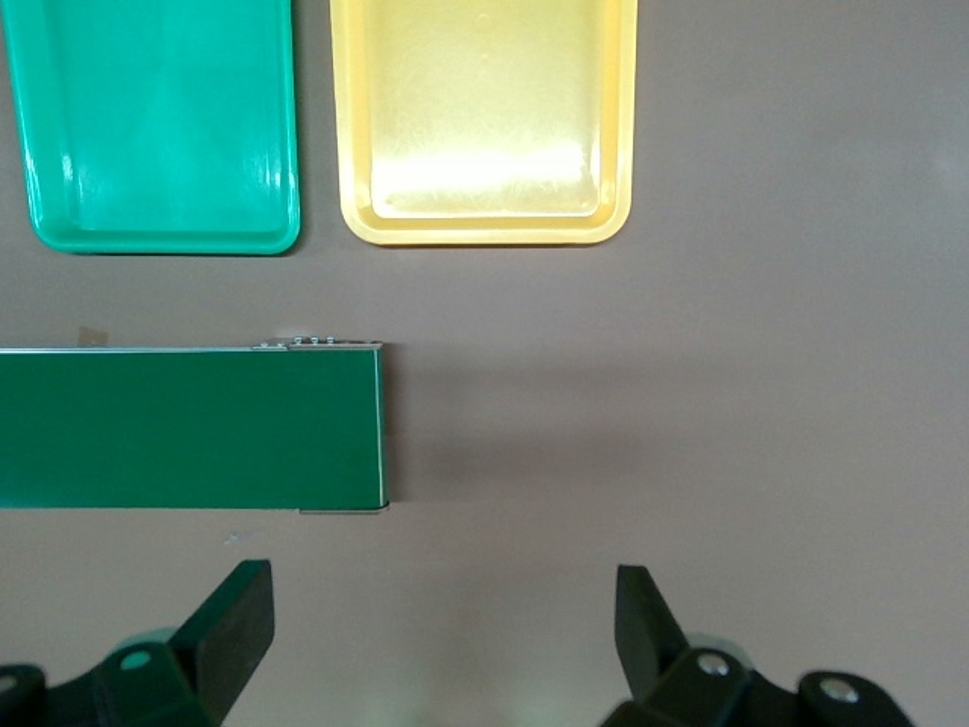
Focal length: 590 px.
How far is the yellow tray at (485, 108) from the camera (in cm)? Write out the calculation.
True size ≈ 26.8 cm
Edge pixels: (336, 122), (633, 122)
Size in the image = 633 - 336 = 297 px
Distance from the camera = focal length × true size / size in the image = 590 × 26.8 / 297 = 53.2 cm
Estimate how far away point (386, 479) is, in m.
0.552
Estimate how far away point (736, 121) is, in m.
0.541
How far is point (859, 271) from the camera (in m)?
0.566
